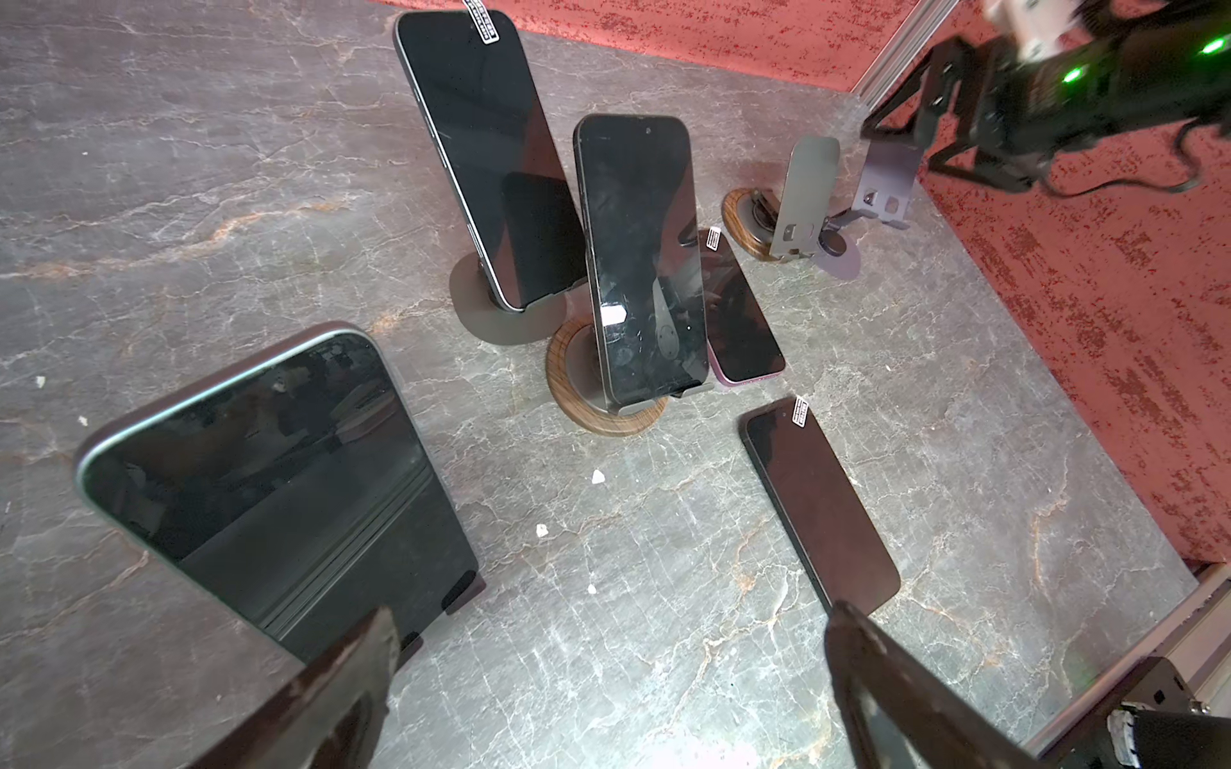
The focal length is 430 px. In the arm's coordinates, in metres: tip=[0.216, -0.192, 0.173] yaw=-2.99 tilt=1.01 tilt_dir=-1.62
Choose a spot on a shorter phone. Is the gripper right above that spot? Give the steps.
Shorter phone: at (267, 476)
Going straight down, the gripper lands at: (510, 639)
Error right in the image ≈ -0.089 m
Error up in the image ≈ 0.038 m
Image right, in the arm's axes = (cos(yaw), sin(yaw)) = (cos(-2.99), sin(-2.99)) = (-0.989, -0.151)
Image up, in the arm's axes = (-sin(yaw), cos(yaw)) = (0.151, -0.989)
Move = error right × image right + error up × image up = -0.089 × (-0.989, -0.151) + 0.038 × (0.151, -0.989) = (0.094, -0.024) m
Goal = tip + move = (0.216, -0.192) + (0.094, -0.024) = (0.310, -0.216) m
Length of the move = √(0.094² + (-0.024)²) = 0.097 m
Lined up (within 0.02 m)? 0.097 ≥ 0.02, so no
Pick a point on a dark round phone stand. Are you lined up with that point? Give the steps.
Dark round phone stand: at (502, 327)
Going straight down, the gripper lands at: (510, 639)
Error right in the image ≈ -0.026 m
Error up in the image ≈ 0.183 m
Image right, in the arm's axes = (cos(yaw), sin(yaw)) = (cos(-2.99), sin(-2.99)) = (-0.989, -0.151)
Image up, in the arm's axes = (-sin(yaw), cos(yaw)) = (0.151, -0.989)
Move = error right × image right + error up × image up = -0.026 × (-0.989, -0.151) + 0.183 × (0.151, -0.989) = (0.053, -0.177) m
Goal = tip + move = (0.216, -0.192) + (0.053, -0.177) = (0.269, -0.369) m
Length of the move = √(0.053² + (-0.177)²) = 0.185 m
Lined up (within 0.02 m)? 0.185 ≥ 0.02, so no
